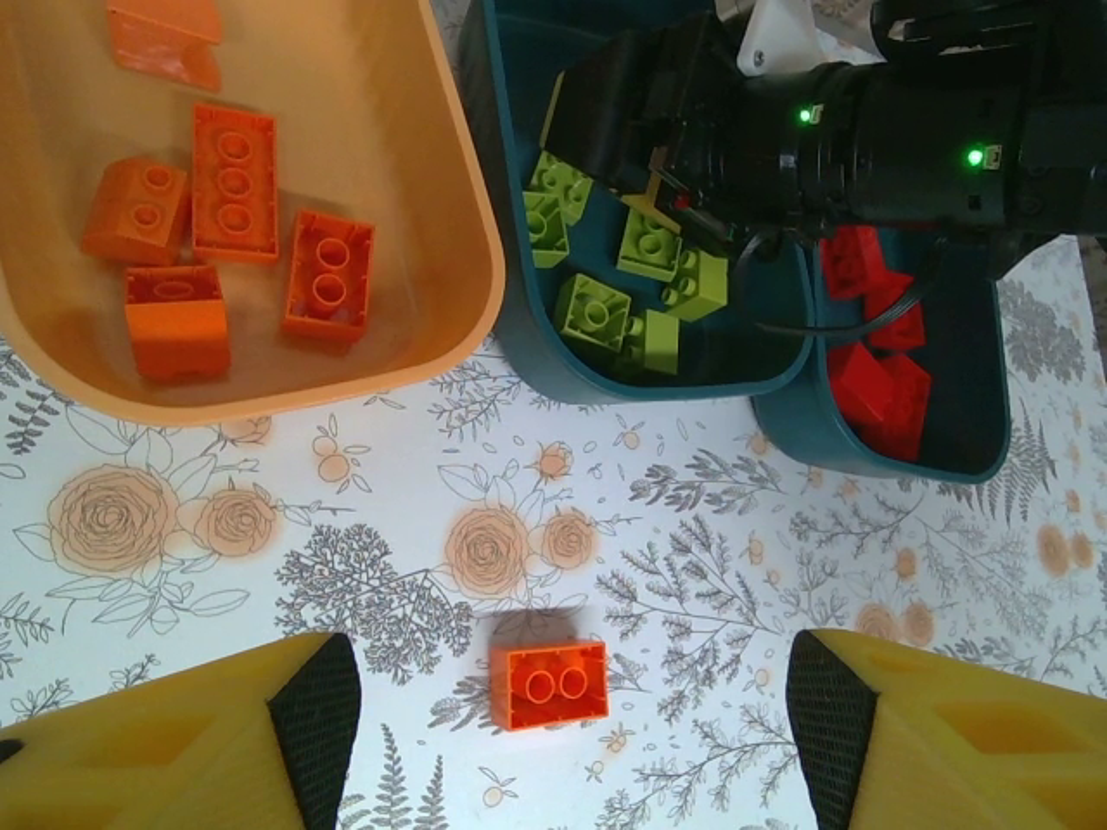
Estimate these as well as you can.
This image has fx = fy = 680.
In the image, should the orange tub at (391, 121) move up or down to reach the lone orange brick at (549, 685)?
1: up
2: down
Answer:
2: down
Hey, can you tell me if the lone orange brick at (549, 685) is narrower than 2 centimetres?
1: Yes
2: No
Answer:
2: No
